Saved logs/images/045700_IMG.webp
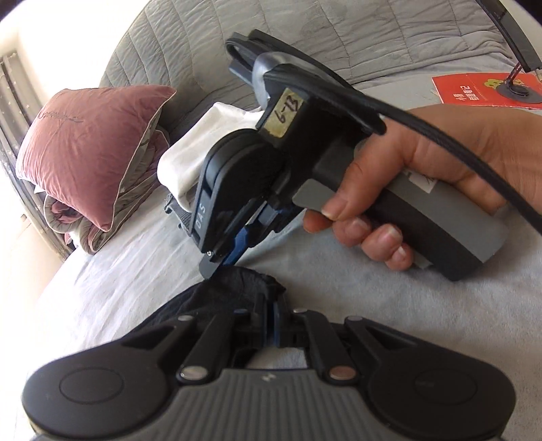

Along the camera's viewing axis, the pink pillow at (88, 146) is 47.4 cm out.
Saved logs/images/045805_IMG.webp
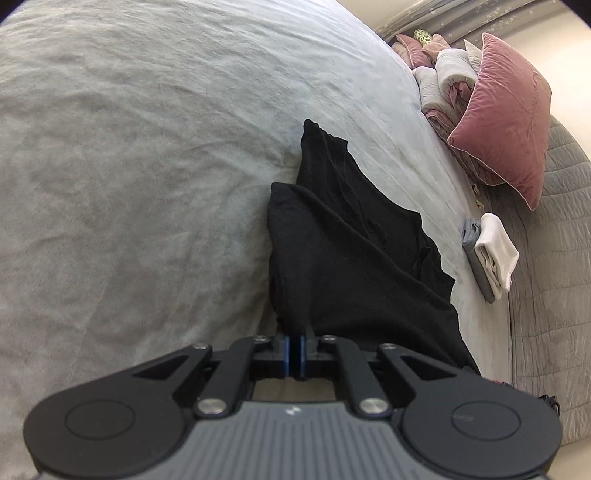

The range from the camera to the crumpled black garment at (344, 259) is 24.5 cm.
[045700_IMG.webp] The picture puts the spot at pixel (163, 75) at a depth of 70.3 cm.
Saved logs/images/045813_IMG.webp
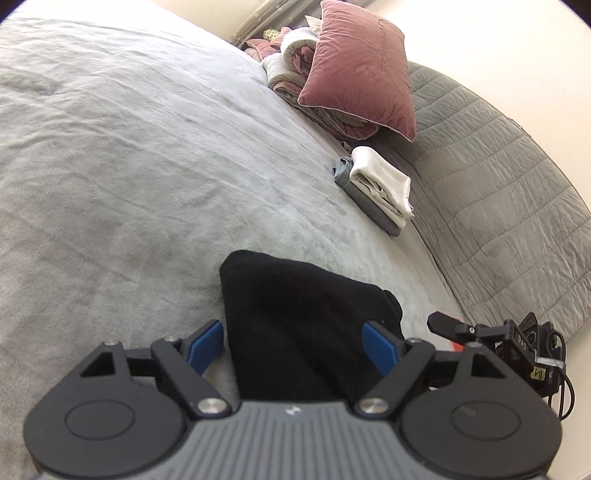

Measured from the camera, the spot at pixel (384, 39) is 72.0 cm away.
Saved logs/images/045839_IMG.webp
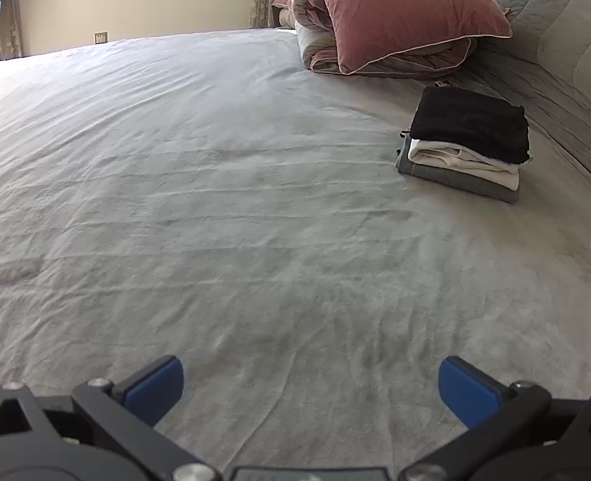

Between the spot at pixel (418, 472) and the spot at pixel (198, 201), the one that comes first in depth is the spot at pixel (418, 472).
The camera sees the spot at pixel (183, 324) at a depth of 34.5 cm.
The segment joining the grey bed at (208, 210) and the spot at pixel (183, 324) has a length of 17.8 cm.
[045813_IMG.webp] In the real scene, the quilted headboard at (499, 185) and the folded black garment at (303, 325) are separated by 94.6 cm, point to point.
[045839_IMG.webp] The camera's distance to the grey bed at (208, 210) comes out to 48.2 cm.
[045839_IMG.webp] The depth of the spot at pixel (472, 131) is 51.0 cm.
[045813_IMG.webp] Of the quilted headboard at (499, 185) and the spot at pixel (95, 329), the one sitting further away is the quilted headboard at (499, 185).
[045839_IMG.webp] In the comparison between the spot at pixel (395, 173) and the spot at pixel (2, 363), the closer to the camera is the spot at pixel (2, 363).
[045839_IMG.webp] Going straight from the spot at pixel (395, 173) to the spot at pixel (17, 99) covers 99.1 cm.
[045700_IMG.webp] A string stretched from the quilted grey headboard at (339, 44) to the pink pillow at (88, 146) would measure 62.8 cm.
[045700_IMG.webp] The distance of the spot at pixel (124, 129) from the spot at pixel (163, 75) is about 37.4 cm.
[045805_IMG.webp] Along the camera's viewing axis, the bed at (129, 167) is 15.6 cm out.
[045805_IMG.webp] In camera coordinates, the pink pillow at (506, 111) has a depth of 59.1 cm.
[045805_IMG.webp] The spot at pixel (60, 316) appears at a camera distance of 10.8 cm.
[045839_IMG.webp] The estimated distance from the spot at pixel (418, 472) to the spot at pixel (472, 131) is 54.4 cm.
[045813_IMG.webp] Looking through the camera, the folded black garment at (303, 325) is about 16.2 cm away.
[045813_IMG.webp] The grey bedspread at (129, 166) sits 16.9 cm from the camera.
